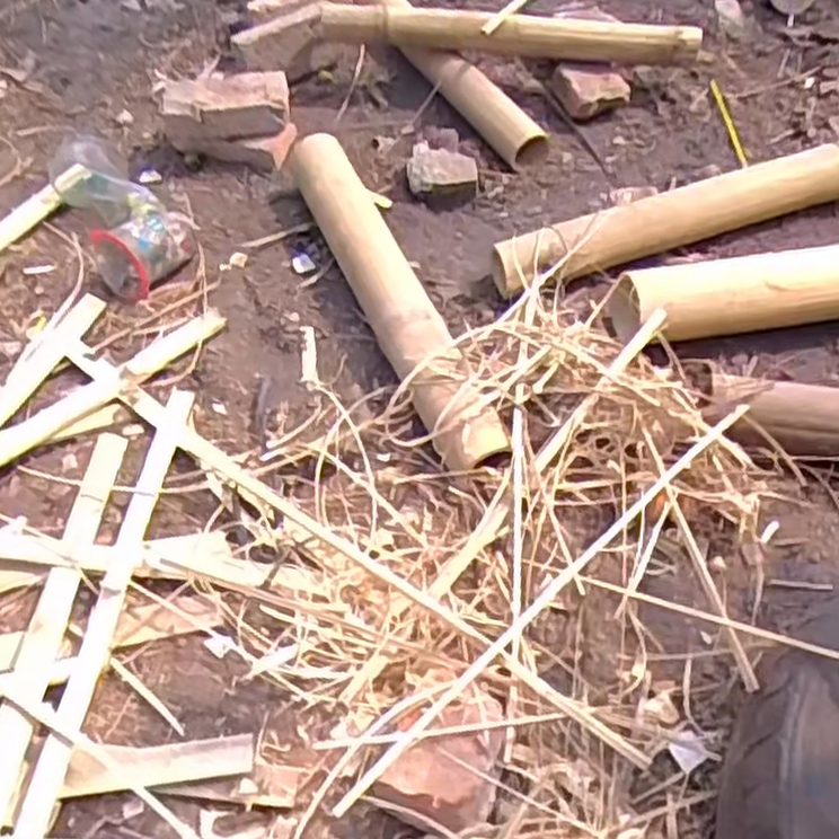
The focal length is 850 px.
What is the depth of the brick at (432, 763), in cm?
71.5
